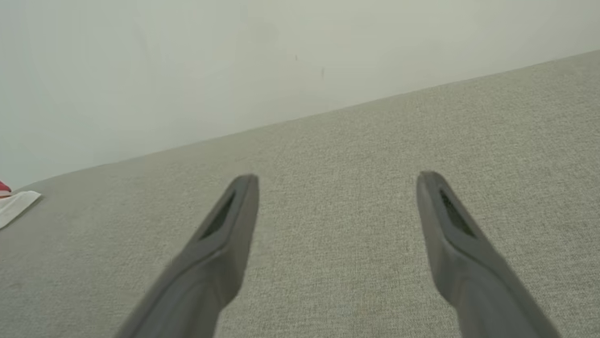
**Question:** What's the z-distance of the surface at column 595, row 244 from the camera? Use millimeters. Answer in JSON.
**Answer:** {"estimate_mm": 197}

**Question:** does the surface at column 175, row 39 exceed 1000mm in distance from the camera
Answer in JSON.
**Answer:** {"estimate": false}

**Question:** How far is the surface at column 372, row 203 from me, looking through this camera? Use millimeters. Answer in JSON.
**Answer:** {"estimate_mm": 286}

**Question:** Q: distance between the surface at column 574, row 294 and the surface at column 155, row 81? Use millimeters. Answer in JSON.
**Answer:** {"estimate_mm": 682}

**Question:** Which is closer to the camera if you compare the surface at column 171, row 242 and the surface at column 574, row 294? Answer in JSON.
**Answer:** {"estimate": "surface at column 574, row 294"}

